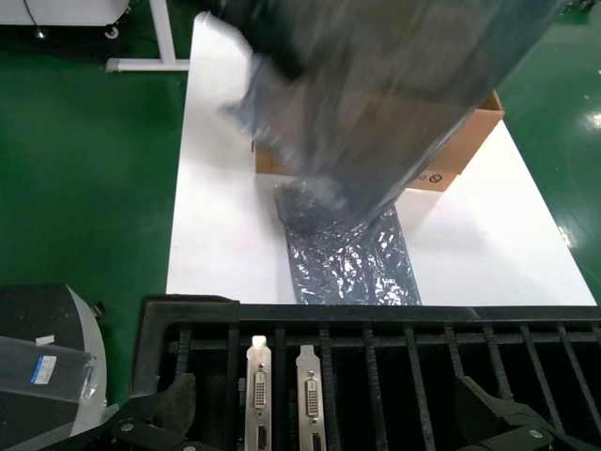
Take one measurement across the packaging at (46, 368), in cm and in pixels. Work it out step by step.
Real span ~ 9.9 cm
Edges: (42, 396), (50, 346)
Span in the image = sqrt((50 - 42)**2 + (396 - 346)**2) = 51 px
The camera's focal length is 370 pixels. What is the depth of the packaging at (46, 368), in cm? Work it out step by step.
Distance = focal length * real span / span in the image = 370 * 9.9 / 51 = 71.8 cm
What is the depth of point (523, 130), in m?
1.846
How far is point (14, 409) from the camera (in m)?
0.720
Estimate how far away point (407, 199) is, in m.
0.578
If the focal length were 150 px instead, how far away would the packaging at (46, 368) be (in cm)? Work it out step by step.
Distance = focal length * real span / span in the image = 150 * 9.9 / 51 = 29.1 cm
